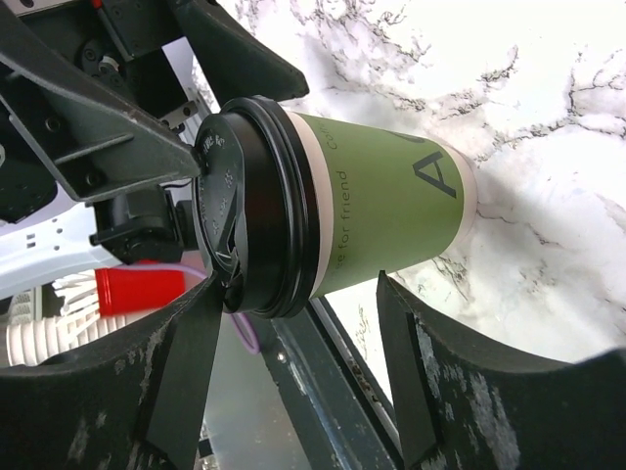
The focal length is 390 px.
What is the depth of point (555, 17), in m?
0.153
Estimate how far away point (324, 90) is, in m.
0.294
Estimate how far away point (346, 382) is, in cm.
31.1
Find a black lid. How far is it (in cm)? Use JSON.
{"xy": [255, 206], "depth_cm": 12.0}
